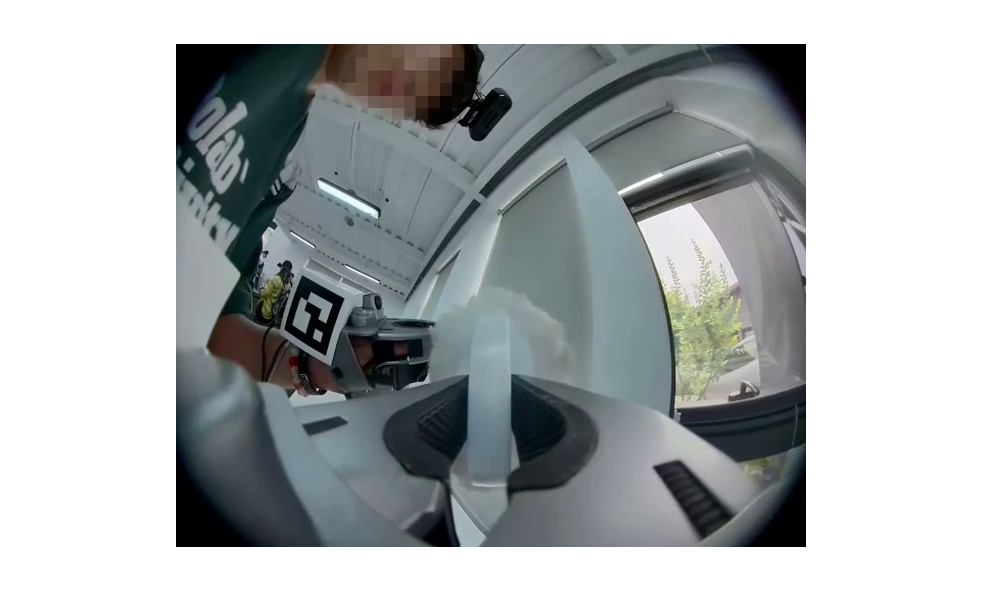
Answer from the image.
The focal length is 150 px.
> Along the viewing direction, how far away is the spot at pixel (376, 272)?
Approx. 3.78 meters
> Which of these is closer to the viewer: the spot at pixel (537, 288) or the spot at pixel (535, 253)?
The spot at pixel (537, 288)
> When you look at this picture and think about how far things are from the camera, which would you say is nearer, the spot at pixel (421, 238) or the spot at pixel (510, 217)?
The spot at pixel (510, 217)
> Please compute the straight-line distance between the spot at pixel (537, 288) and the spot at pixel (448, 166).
Approx. 1.52 meters
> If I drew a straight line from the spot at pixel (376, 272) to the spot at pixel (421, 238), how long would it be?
Approx. 2.42 meters
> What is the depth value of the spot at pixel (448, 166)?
Approx. 1.23 meters
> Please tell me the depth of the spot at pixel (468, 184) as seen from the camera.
Approx. 1.32 meters
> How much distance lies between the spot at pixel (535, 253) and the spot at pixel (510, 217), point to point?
Approx. 0.65 meters
